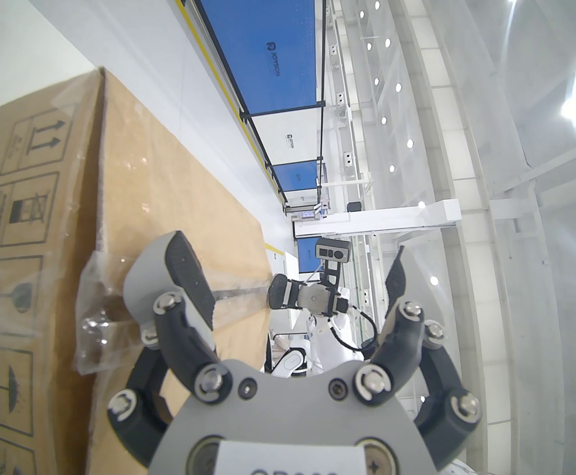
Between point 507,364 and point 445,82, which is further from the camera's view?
point 445,82

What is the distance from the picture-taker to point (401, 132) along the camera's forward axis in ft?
18.433

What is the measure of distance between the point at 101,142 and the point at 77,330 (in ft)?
0.279

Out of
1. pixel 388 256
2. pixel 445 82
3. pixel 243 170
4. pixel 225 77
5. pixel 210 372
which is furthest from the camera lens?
pixel 388 256

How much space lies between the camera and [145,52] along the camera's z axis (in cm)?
115.4

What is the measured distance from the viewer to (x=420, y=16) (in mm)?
4720

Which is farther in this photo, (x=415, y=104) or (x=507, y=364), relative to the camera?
(x=415, y=104)

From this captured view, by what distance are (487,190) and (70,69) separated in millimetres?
5691

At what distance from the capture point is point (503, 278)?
388.8 cm

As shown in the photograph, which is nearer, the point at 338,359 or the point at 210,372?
the point at 210,372

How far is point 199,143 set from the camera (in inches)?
68.31

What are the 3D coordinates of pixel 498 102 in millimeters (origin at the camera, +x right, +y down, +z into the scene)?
(3831, -2536, 3649)

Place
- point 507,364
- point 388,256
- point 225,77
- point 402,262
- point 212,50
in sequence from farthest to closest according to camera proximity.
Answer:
point 388,256
point 507,364
point 225,77
point 212,50
point 402,262

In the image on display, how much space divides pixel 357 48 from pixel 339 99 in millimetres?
2019

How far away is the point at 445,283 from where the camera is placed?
193.08 inches

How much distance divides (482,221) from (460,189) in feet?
2.507

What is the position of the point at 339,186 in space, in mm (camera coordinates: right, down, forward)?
(1455, -1608, 6766)

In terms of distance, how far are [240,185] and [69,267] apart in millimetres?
2683

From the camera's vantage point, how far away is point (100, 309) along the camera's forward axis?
0.086 m

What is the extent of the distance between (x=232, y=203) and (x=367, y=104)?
318.05 inches

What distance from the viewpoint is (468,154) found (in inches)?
168.35

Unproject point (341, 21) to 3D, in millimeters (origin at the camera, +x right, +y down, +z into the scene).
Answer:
(1566, -7143, 6666)

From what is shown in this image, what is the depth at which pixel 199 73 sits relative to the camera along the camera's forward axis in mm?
1767
